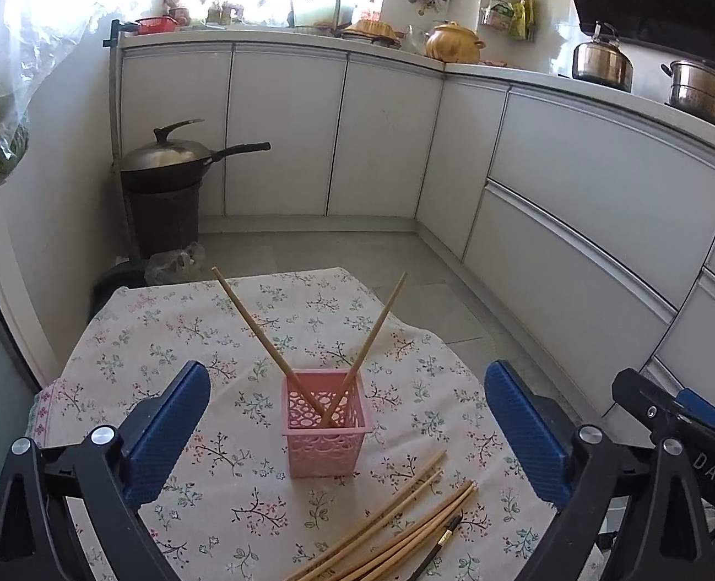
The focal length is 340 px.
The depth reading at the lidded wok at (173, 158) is 791 mm.
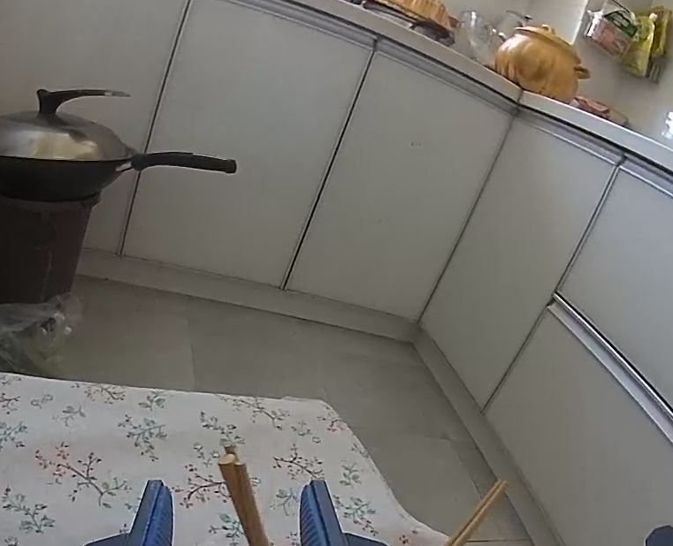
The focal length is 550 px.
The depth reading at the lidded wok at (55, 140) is 798 mm.
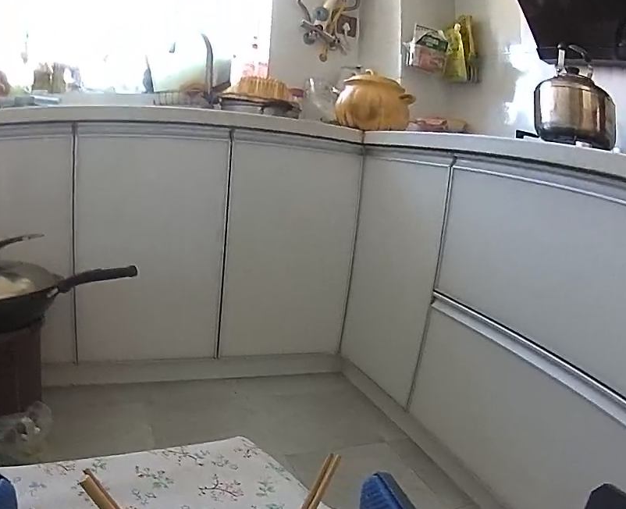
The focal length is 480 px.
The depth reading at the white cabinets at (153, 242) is 1227 mm.
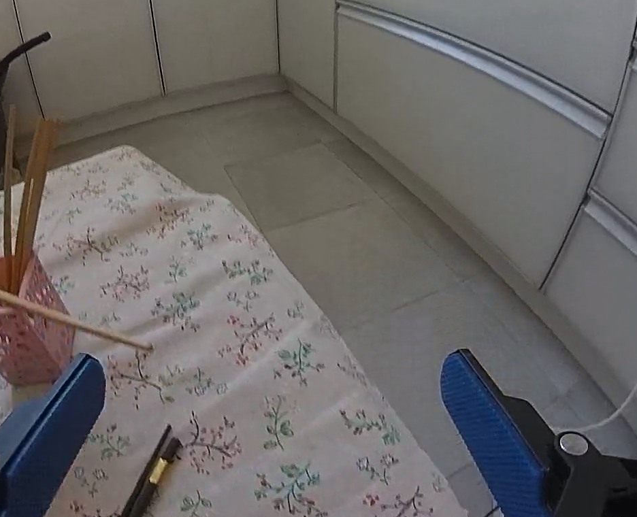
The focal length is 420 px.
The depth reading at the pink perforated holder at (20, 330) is 267 mm.
